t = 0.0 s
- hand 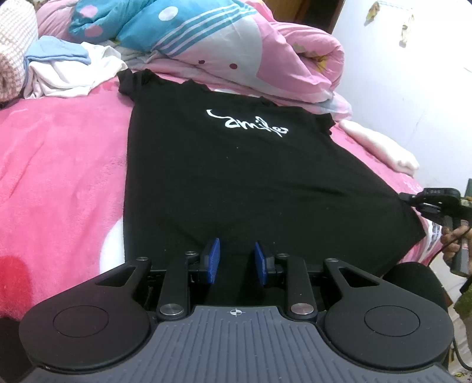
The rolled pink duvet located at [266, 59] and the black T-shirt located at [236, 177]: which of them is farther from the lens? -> rolled pink duvet
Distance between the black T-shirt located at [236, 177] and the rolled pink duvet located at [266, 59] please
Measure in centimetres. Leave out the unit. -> 42.9
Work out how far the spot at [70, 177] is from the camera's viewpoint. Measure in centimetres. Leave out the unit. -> 14.2
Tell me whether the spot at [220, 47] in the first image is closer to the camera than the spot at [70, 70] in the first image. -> no
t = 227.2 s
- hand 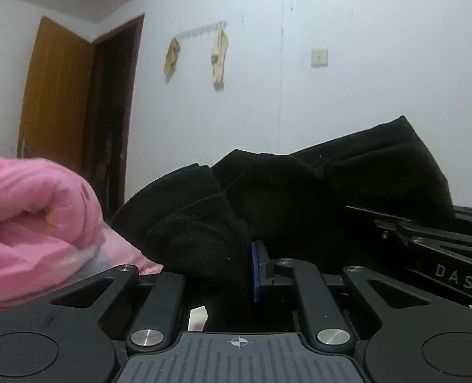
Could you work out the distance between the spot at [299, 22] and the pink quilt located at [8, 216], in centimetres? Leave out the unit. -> 144.4
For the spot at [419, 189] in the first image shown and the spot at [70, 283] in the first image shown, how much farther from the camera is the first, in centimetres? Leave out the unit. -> 43.6
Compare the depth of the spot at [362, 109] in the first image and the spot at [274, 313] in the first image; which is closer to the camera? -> spot at [274, 313] in the first image
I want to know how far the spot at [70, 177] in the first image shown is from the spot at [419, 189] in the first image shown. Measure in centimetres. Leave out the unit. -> 81.5
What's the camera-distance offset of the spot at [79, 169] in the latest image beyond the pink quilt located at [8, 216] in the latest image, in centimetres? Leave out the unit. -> 194.9
